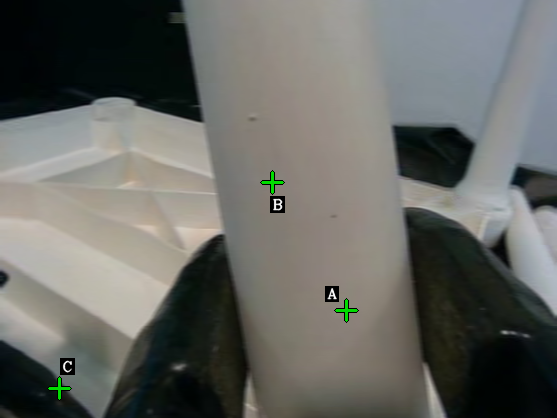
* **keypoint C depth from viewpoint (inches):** 6.6
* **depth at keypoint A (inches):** 2.7
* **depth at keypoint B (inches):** 2.6
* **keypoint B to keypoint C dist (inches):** 6.0
